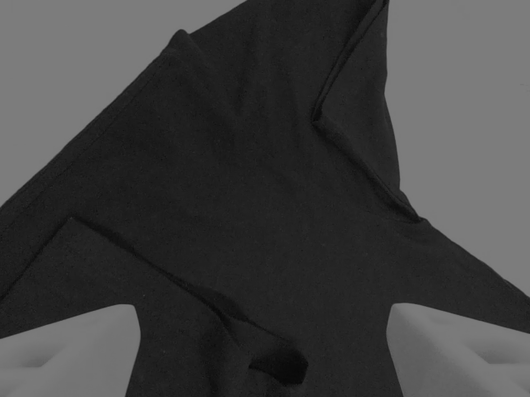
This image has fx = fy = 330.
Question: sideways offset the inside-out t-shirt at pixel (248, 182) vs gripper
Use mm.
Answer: 8 millimetres to the left

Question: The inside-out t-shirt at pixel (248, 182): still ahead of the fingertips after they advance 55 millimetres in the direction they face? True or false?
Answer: True

